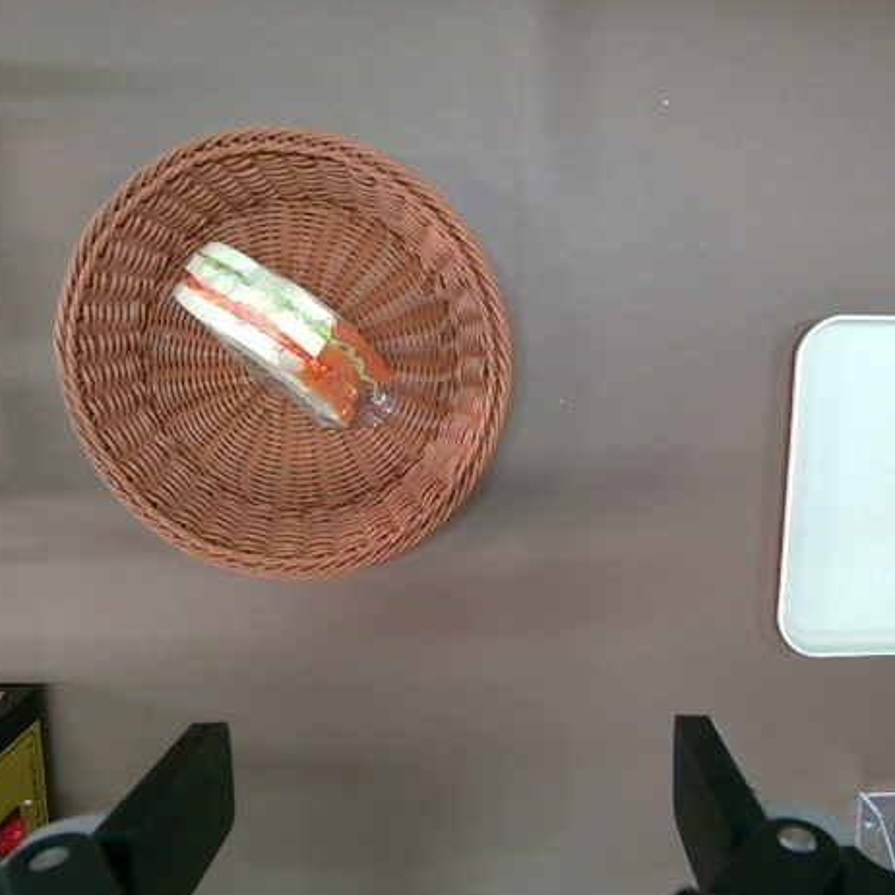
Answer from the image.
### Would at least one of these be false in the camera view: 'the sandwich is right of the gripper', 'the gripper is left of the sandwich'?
Yes.

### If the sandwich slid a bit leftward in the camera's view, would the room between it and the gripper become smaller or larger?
Larger.

